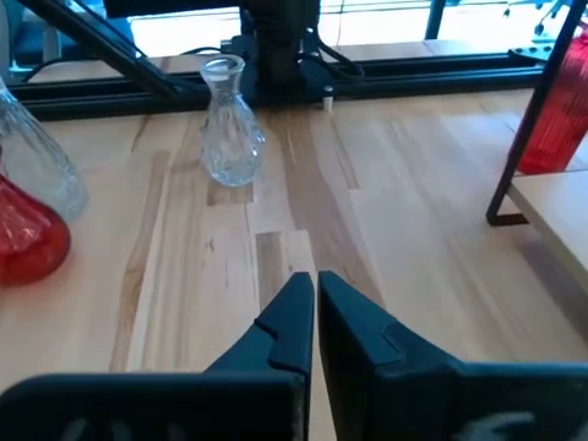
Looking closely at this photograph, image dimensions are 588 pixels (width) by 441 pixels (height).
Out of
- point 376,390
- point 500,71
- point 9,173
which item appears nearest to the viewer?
point 376,390

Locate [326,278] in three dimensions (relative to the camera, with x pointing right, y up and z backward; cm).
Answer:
(0.8, -1.5, -10.1)

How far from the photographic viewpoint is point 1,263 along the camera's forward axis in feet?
0.892

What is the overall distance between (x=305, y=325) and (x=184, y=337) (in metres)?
0.215

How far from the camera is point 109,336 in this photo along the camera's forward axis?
26.5 centimetres

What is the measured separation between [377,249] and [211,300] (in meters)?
0.137

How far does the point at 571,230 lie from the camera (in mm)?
274

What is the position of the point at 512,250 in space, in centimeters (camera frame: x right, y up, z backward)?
(17.3, -2.4, -32.3)

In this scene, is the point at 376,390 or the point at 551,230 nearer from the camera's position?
the point at 376,390

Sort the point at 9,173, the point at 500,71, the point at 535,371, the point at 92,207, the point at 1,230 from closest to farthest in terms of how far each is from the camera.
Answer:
the point at 535,371, the point at 1,230, the point at 9,173, the point at 92,207, the point at 500,71

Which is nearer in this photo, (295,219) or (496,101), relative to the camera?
(295,219)

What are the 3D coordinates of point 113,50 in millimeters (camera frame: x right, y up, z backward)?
(-204, 191, -437)

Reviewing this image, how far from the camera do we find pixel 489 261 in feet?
1.035

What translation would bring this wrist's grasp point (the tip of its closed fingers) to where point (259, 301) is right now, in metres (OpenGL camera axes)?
(-0.031, -0.040, -0.177)

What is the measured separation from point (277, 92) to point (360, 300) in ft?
1.422

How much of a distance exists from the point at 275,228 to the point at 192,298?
9.3cm

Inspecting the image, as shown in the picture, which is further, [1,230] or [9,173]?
[9,173]

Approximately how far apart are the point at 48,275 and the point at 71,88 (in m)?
0.310

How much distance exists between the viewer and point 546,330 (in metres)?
0.271

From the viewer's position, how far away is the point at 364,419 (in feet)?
0.212

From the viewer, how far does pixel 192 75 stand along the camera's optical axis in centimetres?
52.3

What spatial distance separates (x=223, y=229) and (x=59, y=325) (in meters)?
0.141

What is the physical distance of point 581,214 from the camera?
0.938 feet

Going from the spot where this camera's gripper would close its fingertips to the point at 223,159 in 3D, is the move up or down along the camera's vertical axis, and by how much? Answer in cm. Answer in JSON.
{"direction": "up", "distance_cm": 7.3}

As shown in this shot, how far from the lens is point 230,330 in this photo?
0.884 feet

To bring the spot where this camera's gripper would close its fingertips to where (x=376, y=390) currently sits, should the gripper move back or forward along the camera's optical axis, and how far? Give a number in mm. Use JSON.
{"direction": "back", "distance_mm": 51}

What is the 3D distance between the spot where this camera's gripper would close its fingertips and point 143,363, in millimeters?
190
